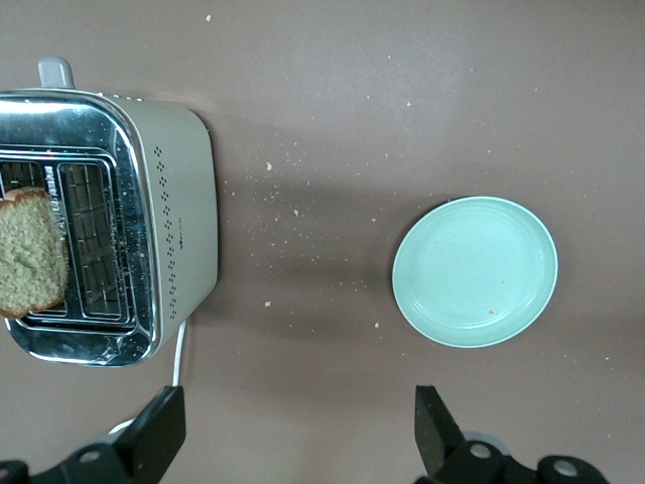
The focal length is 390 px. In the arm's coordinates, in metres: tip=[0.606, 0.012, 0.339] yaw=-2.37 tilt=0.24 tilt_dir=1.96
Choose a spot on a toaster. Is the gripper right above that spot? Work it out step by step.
Toaster: pixel (111, 227)
Spot straight below the gripper: (342, 210)
Gap right in the picture ≈ -0.186 m
Gap up in the picture ≈ 0.027 m (measured in the arm's xy plane; from this camera angle, the point appears below the landing spot)
Picture right, in the arm's axes = (cos(yaw), sin(yaw)) = (cos(-2.37), sin(-2.37)) = (-0.717, -0.697)
Picture up, in the arm's axes = (-sin(yaw), cos(yaw)) = (0.697, -0.717)
Move = gap right × picture right + gap up × picture up = -0.186 × (-0.717, -0.697) + 0.027 × (0.697, -0.717) = (0.152, 0.110) m
Goal = tip + move = (0.606, 0.012) + (0.152, 0.110) = (0.758, 0.122) m
Distance to move = √(0.152² + 0.110²) = 0.188 m
Lined up (within 0.02 m)? 0.188 ≥ 0.02, so no
